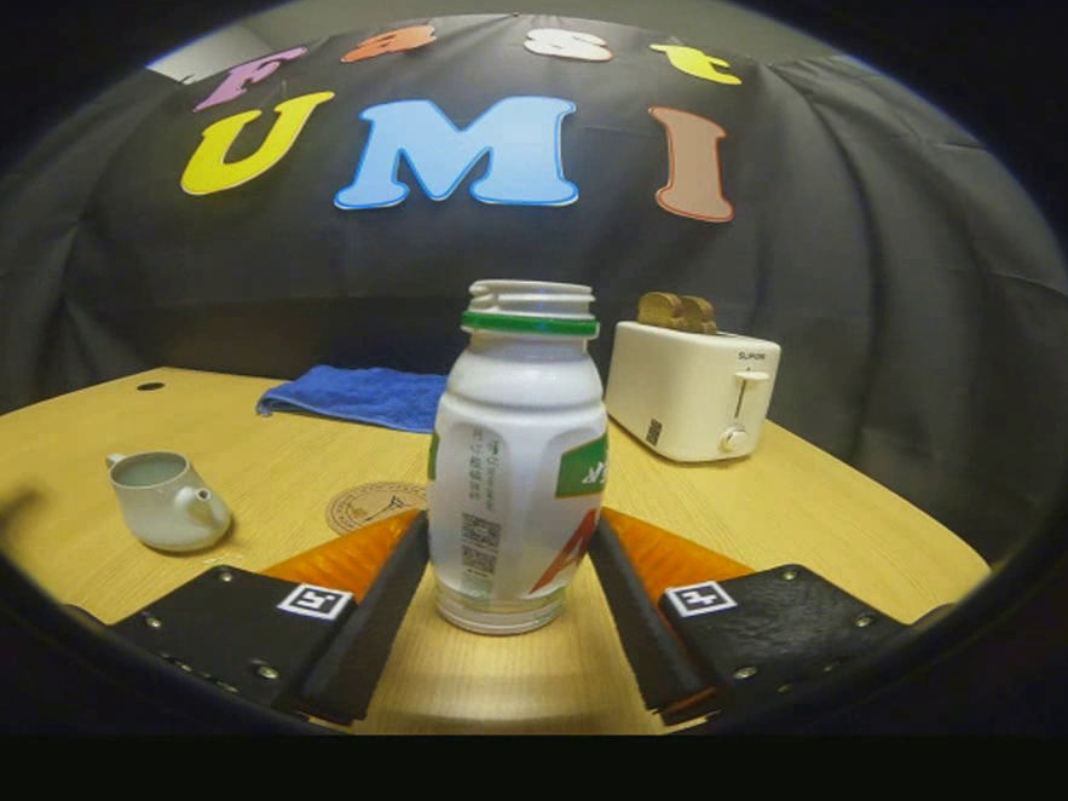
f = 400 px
When swapping the toaster located at (721, 381) and the bottle located at (517, 448), which object travels toward the right of the frame: the toaster located at (721, 381) or the bottle located at (517, 448)?
a. the toaster
b. the bottle
b
To have a horizontal scan of the image reach the bottle located at (517, 448) only after the toaster located at (721, 381), should it begin at the right or left edge?
a. left
b. right
b
In a re-render with exponential distance fog, which would show weaker contrast, the toaster located at (721, 381) or the bottle located at (517, 448)?
a. the bottle
b. the toaster
b
